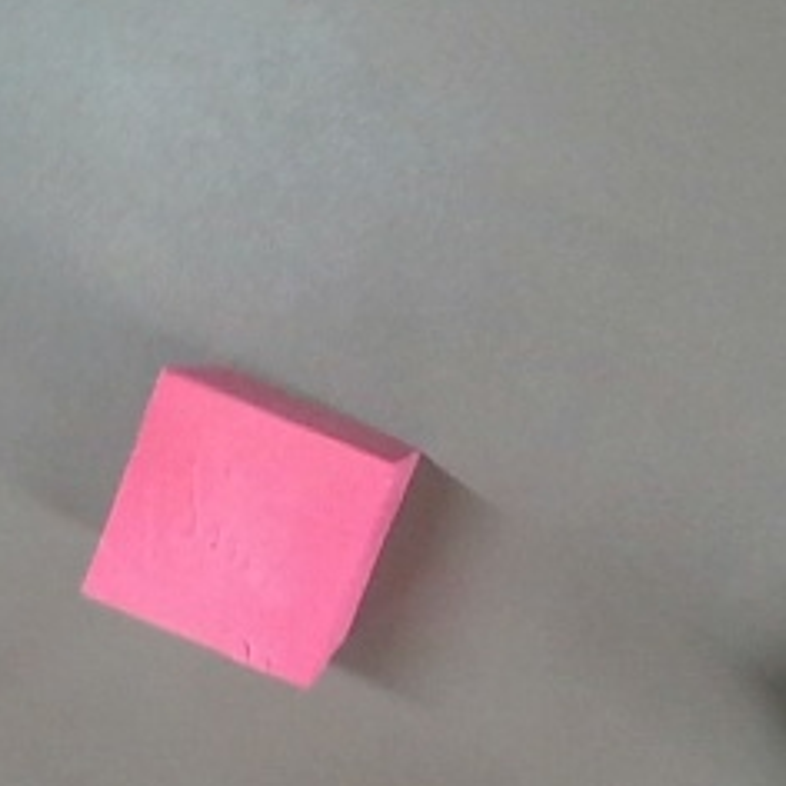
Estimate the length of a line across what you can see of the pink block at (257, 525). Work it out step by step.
Real size ≈ 6.4 cm
Edge pixels: (127, 472), (371, 571)
Size in the image = √((371 − 127)² + (571 − 472)²) = 263 px
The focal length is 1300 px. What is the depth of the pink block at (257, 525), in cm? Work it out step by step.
Depth = focal length × real size ÷ size in the image = 1300 × 6.4 ÷ 263 = 31.6 cm
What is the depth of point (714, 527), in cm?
36.5
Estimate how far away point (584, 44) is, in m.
0.35
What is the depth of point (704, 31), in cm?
34.6
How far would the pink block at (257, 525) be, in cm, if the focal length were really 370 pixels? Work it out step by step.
Depth = focal length × real size ÷ size in the image = 370 × 6.4 ÷ 263 = 9.0 cm
